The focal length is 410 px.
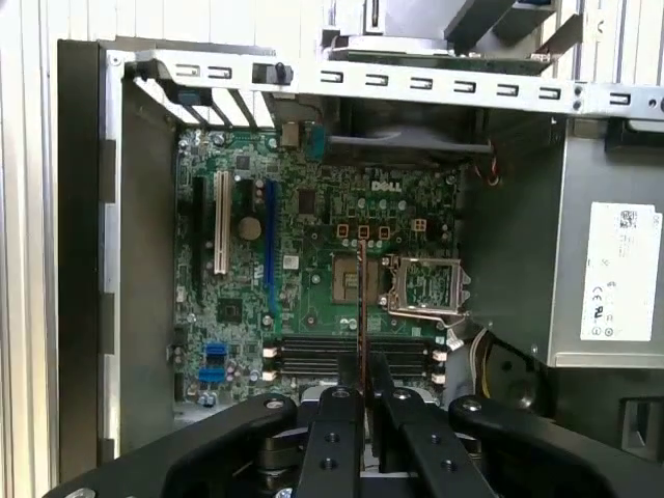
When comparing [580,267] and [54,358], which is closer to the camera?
[580,267]

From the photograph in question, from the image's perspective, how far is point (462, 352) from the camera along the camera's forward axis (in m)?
0.386

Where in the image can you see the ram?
(360, 300)

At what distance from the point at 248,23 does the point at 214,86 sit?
20.5 cm

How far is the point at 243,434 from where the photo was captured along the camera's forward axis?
0.318 feet

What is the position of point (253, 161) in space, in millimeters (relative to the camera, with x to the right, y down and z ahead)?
(-68, -79, 352)

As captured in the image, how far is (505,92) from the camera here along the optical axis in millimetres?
203

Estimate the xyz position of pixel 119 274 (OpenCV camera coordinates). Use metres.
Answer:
(-0.108, 0.010, 0.207)

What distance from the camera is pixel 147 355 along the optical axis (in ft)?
1.016

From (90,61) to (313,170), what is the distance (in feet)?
0.627

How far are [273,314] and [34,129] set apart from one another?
26.4cm

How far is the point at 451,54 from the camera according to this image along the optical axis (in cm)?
29.4

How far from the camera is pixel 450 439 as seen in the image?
0.088 m

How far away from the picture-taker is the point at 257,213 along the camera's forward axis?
35.4 centimetres

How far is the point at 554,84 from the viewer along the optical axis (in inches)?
8.04

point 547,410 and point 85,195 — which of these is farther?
point 547,410

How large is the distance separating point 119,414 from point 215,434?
15.4 cm

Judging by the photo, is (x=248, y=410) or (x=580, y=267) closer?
(x=248, y=410)
